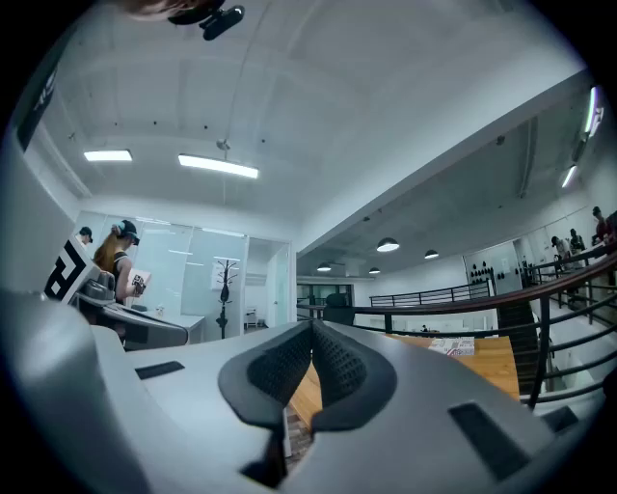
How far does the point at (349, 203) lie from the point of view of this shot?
Around 2.19m.
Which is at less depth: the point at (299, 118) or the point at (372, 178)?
The point at (372, 178).
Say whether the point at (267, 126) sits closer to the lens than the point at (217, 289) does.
Yep.
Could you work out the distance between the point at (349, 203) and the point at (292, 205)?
Around 2.26m.
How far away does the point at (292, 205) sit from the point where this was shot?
Around 4.07m.
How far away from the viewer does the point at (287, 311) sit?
Around 3.23m.
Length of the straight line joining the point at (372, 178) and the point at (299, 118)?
Around 1.82m.
